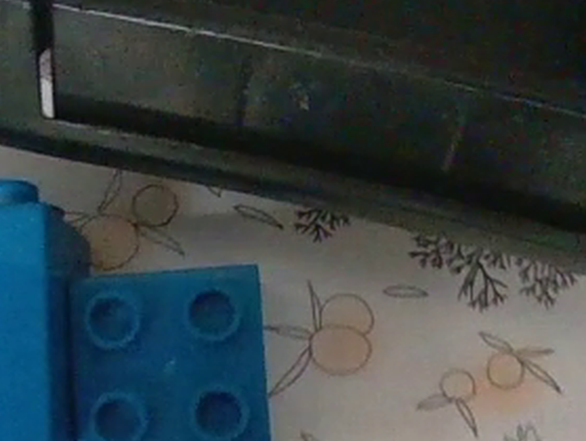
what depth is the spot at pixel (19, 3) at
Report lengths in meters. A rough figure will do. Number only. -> 0.11
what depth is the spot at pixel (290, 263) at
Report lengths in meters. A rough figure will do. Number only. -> 0.15
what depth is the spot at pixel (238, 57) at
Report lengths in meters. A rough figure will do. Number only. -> 0.11
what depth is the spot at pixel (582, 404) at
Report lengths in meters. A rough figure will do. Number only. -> 0.15
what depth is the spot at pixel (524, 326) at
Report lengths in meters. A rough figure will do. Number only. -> 0.15
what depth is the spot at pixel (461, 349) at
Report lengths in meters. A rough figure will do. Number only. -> 0.15
